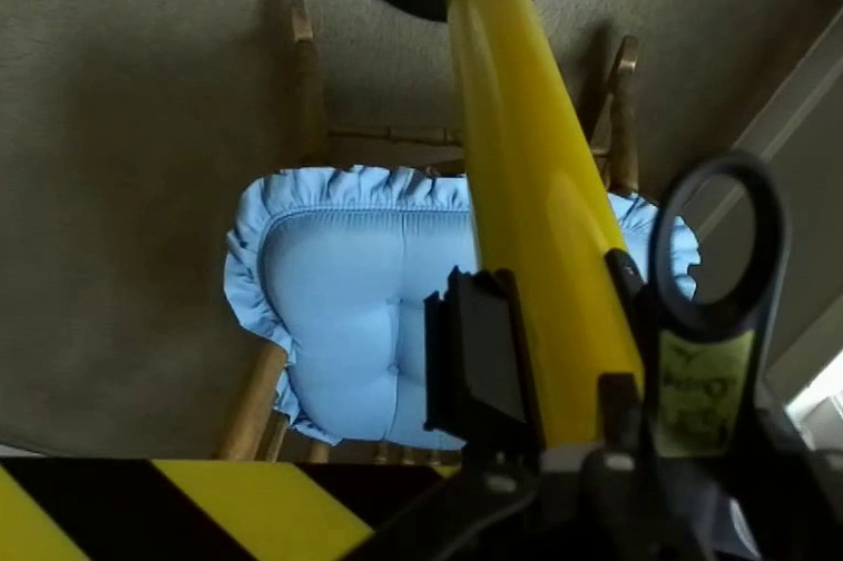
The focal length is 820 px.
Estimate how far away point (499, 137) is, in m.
0.38
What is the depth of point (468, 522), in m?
0.11
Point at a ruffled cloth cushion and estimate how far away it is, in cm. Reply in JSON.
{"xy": [352, 238], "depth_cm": 81.4}
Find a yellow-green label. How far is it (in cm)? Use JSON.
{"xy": [698, 366], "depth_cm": 14.4}
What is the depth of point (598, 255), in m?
0.29
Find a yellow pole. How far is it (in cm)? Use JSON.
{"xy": [546, 227], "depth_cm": 30.2}
